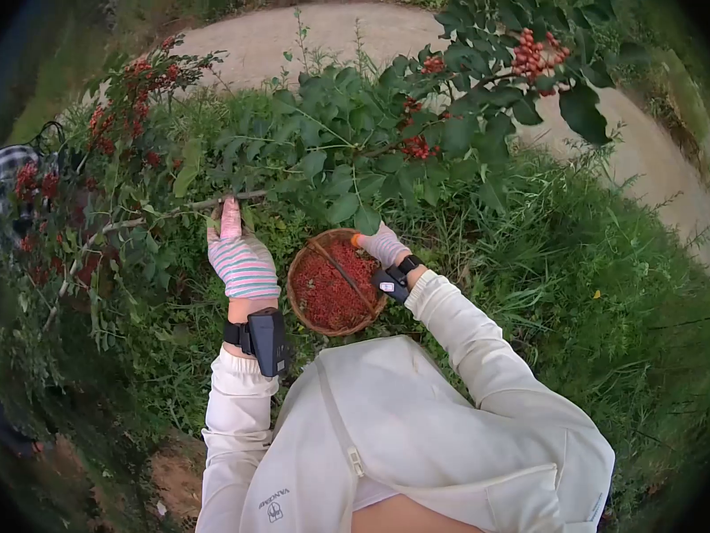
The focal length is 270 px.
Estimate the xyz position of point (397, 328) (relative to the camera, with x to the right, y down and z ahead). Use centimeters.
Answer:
(19.8, 28.5, 122.9)

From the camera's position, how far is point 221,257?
0.914 feet

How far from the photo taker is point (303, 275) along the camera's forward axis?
46.48 inches

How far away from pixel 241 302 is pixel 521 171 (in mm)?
1261

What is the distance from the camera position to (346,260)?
3.855 feet

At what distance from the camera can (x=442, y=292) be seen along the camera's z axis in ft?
1.376

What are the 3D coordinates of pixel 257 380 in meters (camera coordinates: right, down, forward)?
(-0.113, 0.133, 0.284)

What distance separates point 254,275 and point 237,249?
3.4 centimetres

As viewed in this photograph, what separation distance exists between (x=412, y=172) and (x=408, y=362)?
28.3cm

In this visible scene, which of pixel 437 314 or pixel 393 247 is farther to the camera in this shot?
pixel 393 247

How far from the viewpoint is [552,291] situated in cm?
95.6

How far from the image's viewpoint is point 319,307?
115.2 centimetres

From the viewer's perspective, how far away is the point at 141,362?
1.022 metres

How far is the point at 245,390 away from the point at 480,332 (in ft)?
1.061

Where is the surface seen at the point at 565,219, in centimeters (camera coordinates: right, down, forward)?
(101.5, -21.9, 101.0)

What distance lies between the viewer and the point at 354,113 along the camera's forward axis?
23.4 cm

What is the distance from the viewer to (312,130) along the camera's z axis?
0.212 m

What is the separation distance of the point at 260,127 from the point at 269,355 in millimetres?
245

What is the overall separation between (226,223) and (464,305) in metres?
0.348
